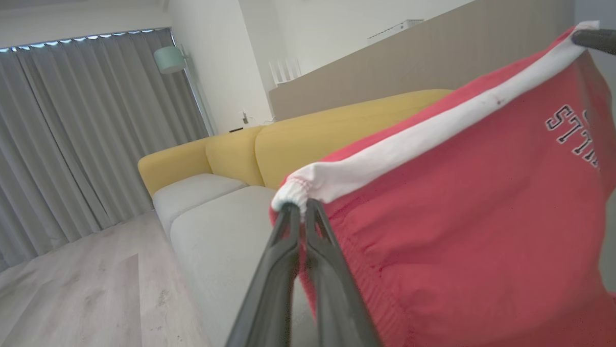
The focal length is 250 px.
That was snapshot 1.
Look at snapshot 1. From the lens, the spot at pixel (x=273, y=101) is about 1.78m away.
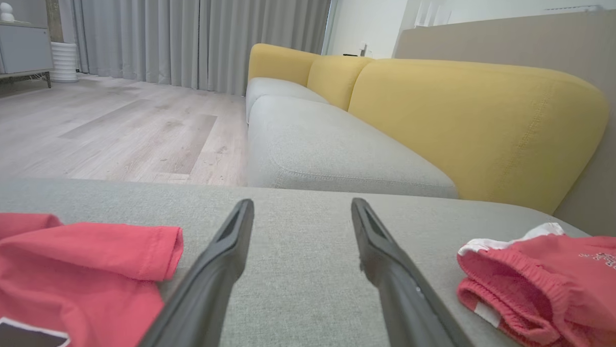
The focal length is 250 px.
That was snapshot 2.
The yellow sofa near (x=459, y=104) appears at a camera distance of 0.81m.
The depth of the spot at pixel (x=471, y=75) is 0.81m.
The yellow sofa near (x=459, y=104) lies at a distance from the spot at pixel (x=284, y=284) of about 0.85m.
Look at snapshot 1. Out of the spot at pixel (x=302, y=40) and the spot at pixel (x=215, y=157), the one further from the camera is the spot at pixel (x=215, y=157).
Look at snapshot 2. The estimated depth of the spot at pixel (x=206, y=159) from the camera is 1.31m.
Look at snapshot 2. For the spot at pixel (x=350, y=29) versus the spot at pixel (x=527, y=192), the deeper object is the spot at pixel (x=350, y=29).
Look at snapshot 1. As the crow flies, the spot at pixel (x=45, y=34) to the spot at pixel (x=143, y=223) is 2.16m.
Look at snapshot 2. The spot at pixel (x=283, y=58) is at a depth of 2.58m.
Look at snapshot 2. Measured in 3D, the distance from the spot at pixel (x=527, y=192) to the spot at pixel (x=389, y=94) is 0.71m.
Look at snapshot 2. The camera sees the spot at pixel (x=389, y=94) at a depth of 1.21m.
